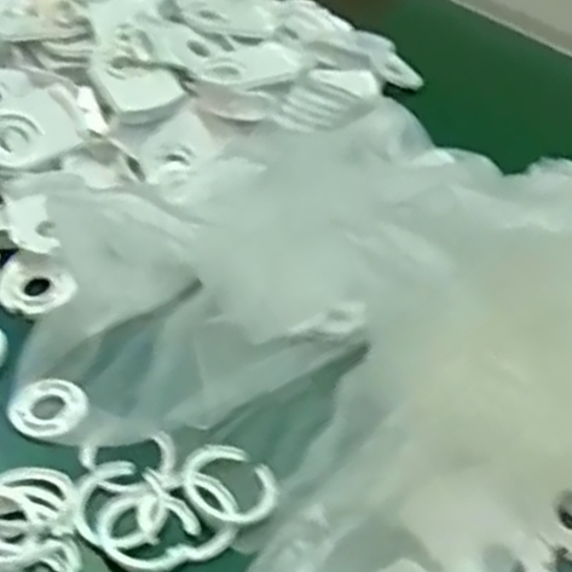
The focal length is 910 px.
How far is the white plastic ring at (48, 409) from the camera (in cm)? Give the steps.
Edges: (7, 409), (87, 409)
Physical size ≈ 4.8 cm
Size in pixels = 87 - 7 = 80 px
Distance from the camera = focal length * physical size / size in pixels = 910 * 4.8 / 80 = 54.6 cm
